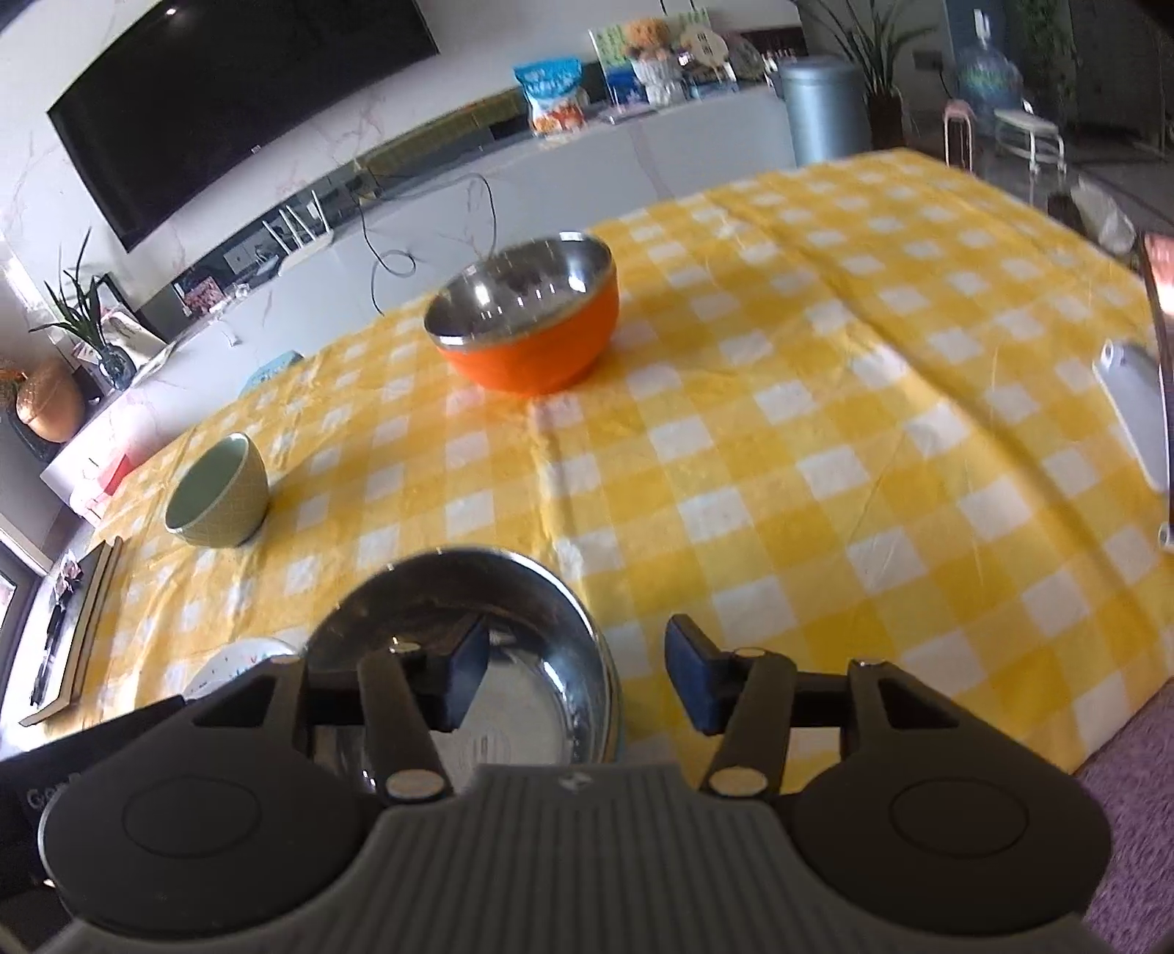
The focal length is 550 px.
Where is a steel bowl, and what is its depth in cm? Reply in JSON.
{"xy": [548, 336], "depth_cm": 29.8}
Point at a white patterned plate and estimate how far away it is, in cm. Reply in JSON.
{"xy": [226, 660], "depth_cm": 26.8}
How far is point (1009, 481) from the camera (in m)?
0.205
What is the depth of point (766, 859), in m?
0.043
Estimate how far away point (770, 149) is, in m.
1.363
